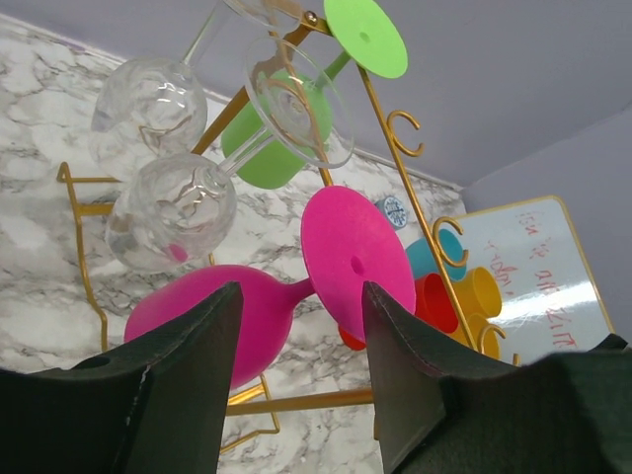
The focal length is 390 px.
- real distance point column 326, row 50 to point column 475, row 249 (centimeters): 49.7
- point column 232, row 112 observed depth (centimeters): 30.2
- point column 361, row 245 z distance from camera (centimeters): 17.8
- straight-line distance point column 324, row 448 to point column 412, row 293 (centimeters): 42.4
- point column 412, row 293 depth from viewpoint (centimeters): 18.8
